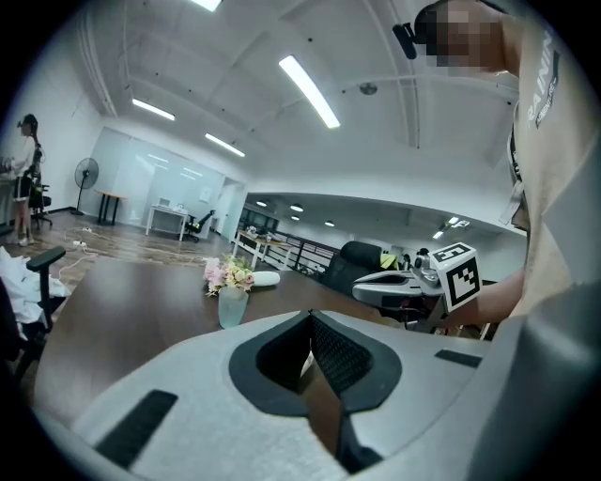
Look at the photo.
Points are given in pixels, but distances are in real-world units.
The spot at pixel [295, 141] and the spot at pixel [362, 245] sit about 3807 millimetres from each other.
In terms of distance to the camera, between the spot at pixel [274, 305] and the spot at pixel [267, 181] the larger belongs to the spot at pixel [267, 181].
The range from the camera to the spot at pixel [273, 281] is 722 millimetres.
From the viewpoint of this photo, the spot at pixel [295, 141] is 3512 millimetres away.
